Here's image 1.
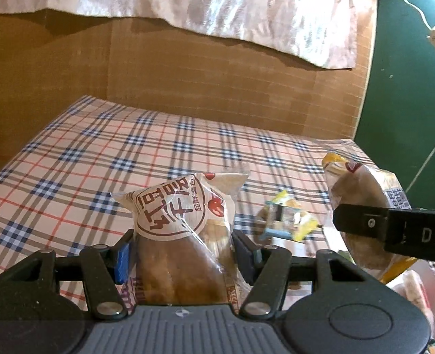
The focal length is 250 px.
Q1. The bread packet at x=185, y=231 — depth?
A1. The bread packet at x=185, y=231 sits about 12.3 centimetres away.

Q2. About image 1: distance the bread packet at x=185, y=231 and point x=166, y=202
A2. approx 1.9 centimetres

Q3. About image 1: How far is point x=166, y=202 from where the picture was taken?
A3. Around 13.1 centimetres.

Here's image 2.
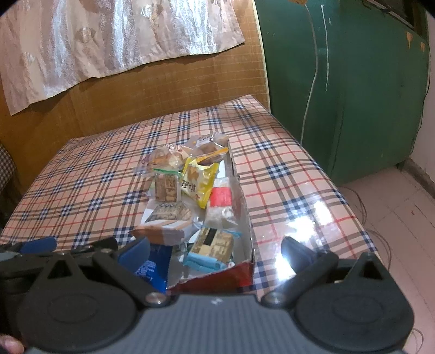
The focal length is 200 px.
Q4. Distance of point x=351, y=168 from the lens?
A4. Looks like 64.2 centimetres.

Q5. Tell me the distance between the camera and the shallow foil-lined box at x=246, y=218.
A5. It's about 23.9 centimetres away.

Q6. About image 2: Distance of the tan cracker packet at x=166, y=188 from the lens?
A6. Maybe 30.7 centimetres.

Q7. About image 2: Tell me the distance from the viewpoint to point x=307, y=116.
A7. It's roughly 61.4 centimetres from the lens.

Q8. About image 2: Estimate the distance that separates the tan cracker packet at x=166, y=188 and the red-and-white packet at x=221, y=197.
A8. approx 8.7 centimetres

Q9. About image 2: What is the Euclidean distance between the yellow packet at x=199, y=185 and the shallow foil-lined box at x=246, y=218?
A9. About 8.7 centimetres, straight-line.

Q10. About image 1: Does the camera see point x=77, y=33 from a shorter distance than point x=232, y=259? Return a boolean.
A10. False

